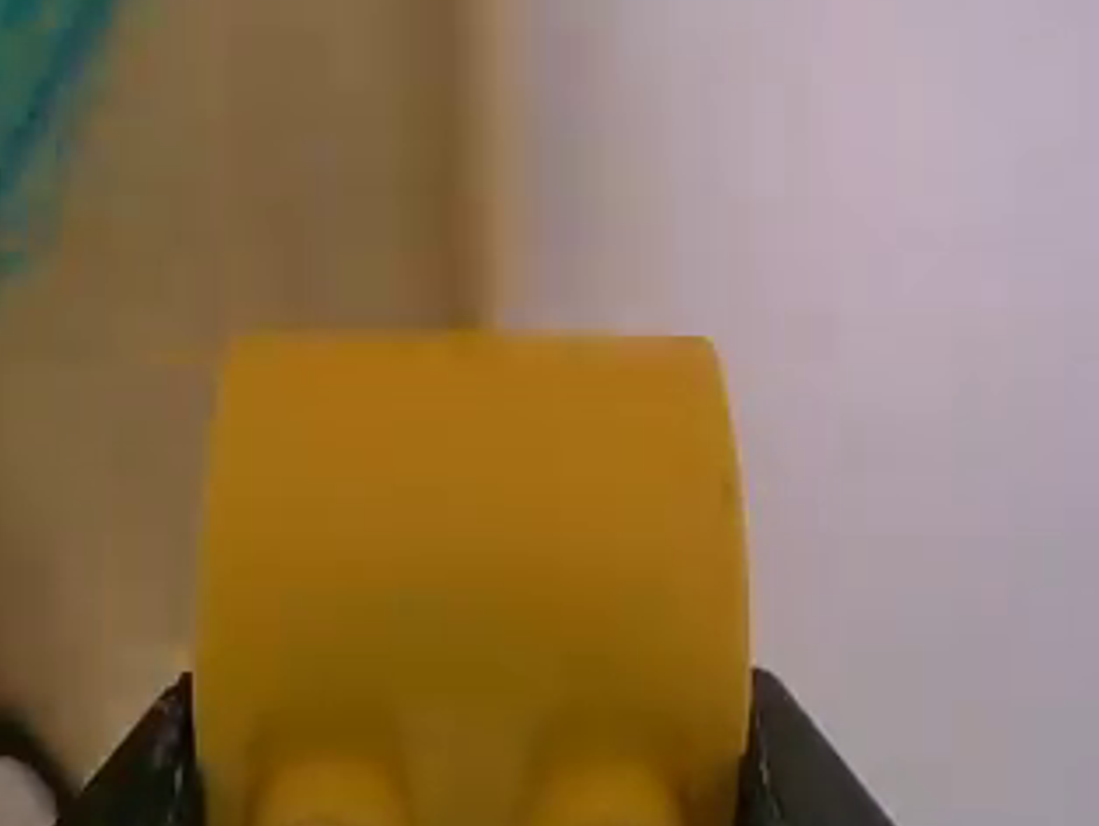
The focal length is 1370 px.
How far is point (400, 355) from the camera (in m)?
0.09
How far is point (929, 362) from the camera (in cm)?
14.5
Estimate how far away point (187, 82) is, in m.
0.14
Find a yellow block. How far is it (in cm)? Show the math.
Pixel: (477, 586)
Endpoints: (194, 712), (750, 712)
Apparent size = 750 − 194 = 556 px
Real size ≈ 3.3 cm
Depth = focal length × real size ÷ apparent size = 1370 × 3.3 ÷ 556 = 8.1 cm
